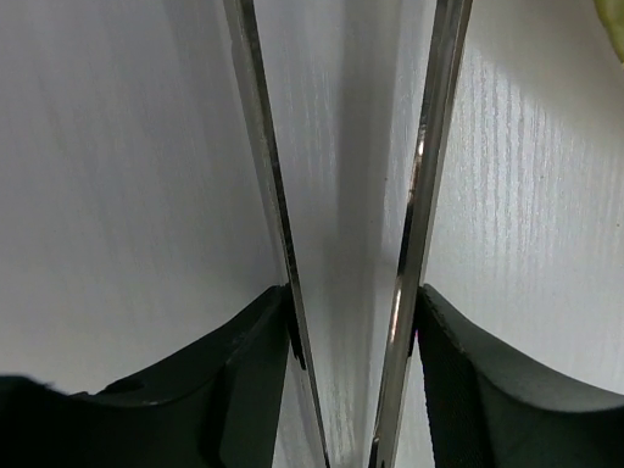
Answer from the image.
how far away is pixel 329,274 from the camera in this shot The range from the camera to pixel 329,274 is 15.0 cm.
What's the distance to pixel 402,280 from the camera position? Pixel 402,280 has a depth from the camera of 15.4 cm.
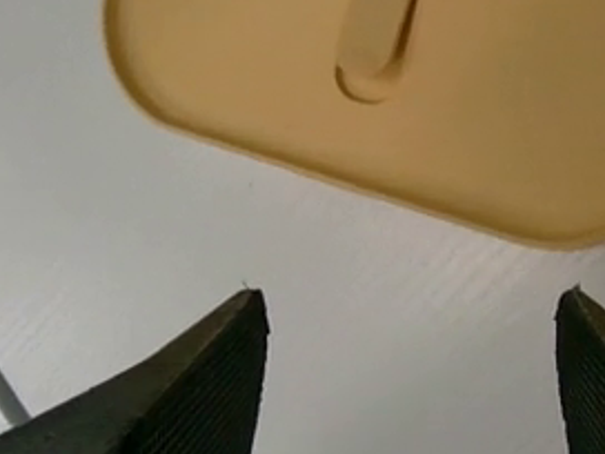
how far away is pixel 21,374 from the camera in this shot The range from the camera to pixel 21,374 is 38.7 cm.
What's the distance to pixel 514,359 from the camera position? Pixel 514,359 has a depth from the camera of 27.9 cm.
